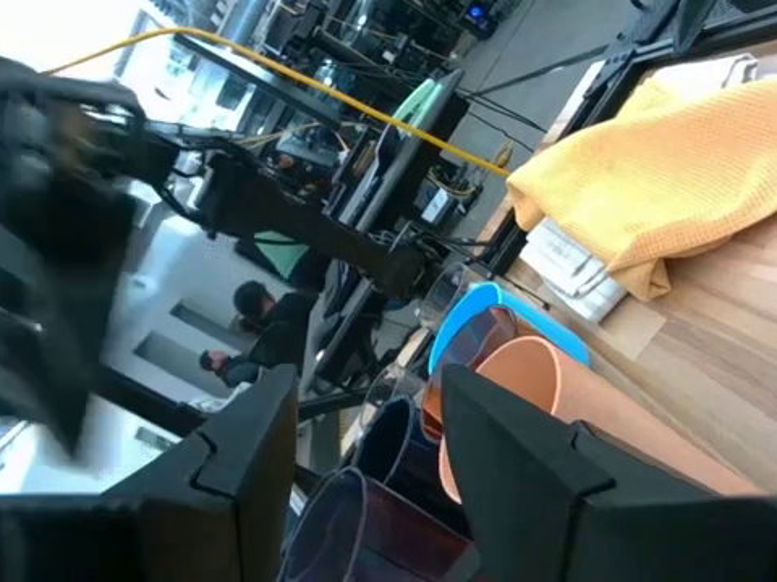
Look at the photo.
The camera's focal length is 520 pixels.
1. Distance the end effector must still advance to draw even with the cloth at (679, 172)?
340 millimetres.
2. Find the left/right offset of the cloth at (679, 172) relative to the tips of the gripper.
280 millimetres right.
